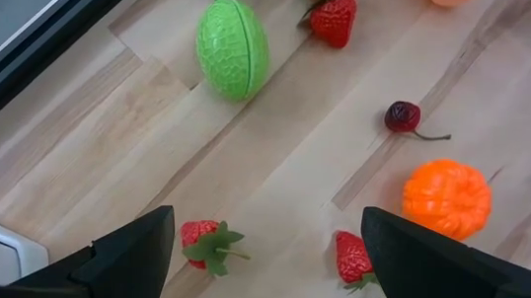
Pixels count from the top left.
When the red toy strawberry near [208, 239] and the red fruit near [333, 14] are compared, the object farther from the robot's fingertips is the red fruit.
compared to the red fruit near [333, 14], the orange toy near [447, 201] is more to the right in this shot.
The way the red fruit near [333, 14] must go, vertically in the frame, to land at the orange toy is down.
